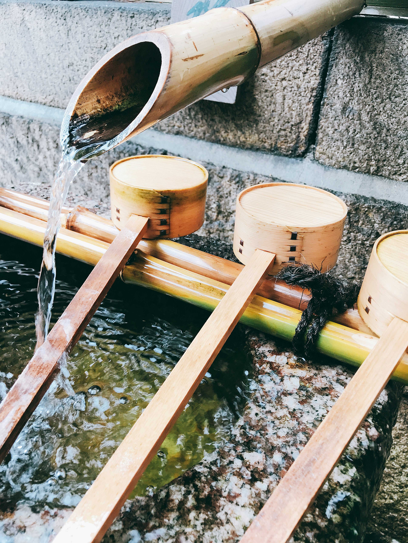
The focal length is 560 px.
<question>How much extra distance from the camera does point column 390, row 125 have compared with the black twine wrapping at pixel column 318, row 302 in m?</question>
<answer>0.114</answer>
<question>How much extra distance from the camera does point column 368, row 140 have compared with point column 347, row 465 in m?</question>
<answer>0.206</answer>
<question>Distance of point column 116, row 260 from the lens in m?</question>
<answer>0.522</answer>
<question>Checking: how far is point column 368, row 140 from the black twine wrapping at pixel column 318, row 302 in m?</question>
<answer>0.233</answer>
<question>how far between point column 116, row 260 and point column 390, row 125
Report lengths in m.</question>
<answer>0.330</answer>
